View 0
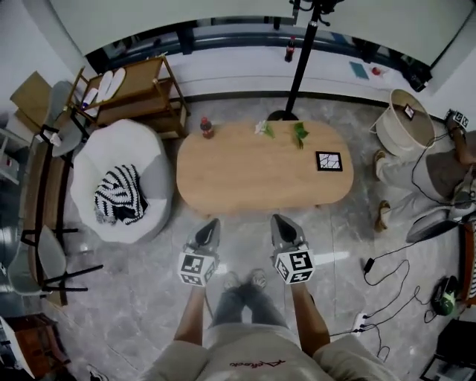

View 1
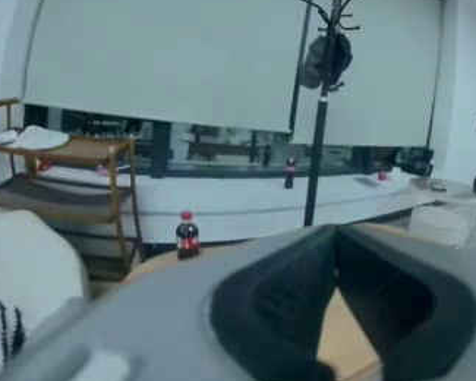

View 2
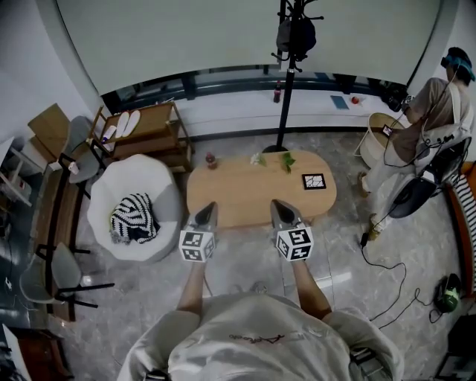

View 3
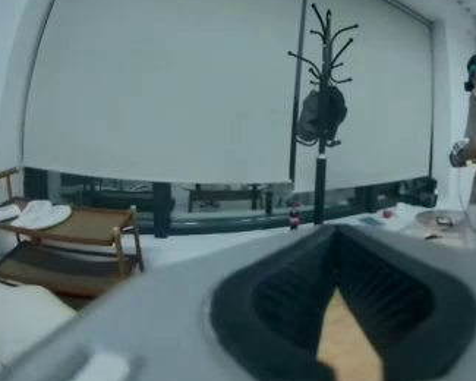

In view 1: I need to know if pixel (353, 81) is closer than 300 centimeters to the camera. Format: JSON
{"answer": true}
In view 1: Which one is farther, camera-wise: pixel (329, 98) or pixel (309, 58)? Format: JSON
{"answer": "pixel (329, 98)"}
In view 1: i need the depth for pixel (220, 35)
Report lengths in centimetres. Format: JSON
{"answer_cm": 115}
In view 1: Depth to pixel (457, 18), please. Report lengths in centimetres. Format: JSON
{"answer_cm": 100}
